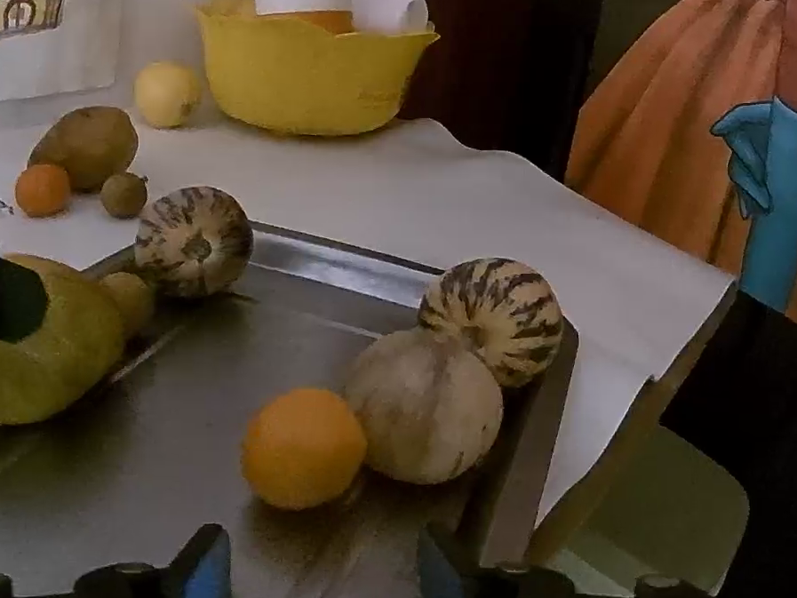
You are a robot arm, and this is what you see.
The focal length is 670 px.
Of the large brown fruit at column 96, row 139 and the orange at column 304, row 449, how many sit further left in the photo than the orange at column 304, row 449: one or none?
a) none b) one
b

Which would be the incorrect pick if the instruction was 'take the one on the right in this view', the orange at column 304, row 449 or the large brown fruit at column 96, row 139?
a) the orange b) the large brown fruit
b

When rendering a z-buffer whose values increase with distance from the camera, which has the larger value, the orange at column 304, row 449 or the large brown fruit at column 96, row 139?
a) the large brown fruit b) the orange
a

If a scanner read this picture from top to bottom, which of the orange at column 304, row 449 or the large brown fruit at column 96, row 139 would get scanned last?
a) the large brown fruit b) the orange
b

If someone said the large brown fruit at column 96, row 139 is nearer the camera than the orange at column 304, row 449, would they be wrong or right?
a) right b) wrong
b

